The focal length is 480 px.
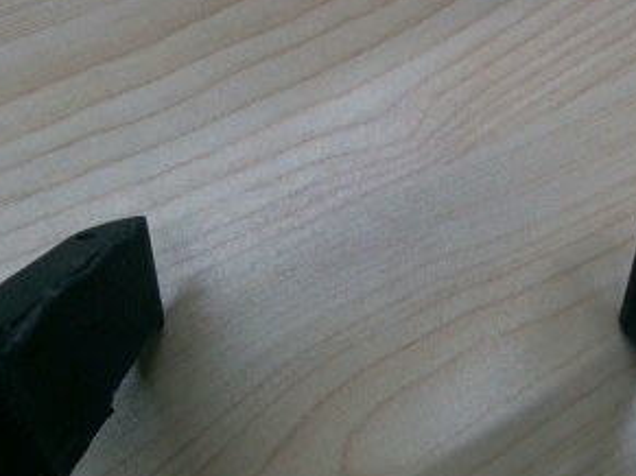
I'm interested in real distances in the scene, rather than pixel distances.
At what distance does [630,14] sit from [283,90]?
0.319 feet

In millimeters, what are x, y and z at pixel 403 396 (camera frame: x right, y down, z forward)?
(17, 31, 91)

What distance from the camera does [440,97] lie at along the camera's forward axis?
0.116 metres

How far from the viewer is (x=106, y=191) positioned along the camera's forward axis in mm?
113

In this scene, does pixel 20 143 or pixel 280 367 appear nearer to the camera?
pixel 280 367

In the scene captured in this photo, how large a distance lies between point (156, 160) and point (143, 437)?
2.39 inches

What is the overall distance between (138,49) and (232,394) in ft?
0.299

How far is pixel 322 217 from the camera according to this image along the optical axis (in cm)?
10.7

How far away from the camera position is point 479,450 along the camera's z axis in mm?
86

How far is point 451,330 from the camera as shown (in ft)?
0.312

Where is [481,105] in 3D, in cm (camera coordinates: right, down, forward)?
(4.1, -3.3, 11.5)

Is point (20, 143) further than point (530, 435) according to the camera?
Yes

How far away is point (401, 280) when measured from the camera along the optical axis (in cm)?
10.0

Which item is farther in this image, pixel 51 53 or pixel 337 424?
pixel 51 53

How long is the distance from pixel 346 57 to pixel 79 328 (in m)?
0.090

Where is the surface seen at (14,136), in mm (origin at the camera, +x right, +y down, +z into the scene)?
(-72, -24, 120)

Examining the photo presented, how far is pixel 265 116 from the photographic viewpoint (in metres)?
0.117

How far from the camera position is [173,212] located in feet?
0.360

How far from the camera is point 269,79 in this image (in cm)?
12.1

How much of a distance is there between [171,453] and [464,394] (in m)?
0.057

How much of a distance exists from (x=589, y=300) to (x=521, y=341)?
0.018 metres
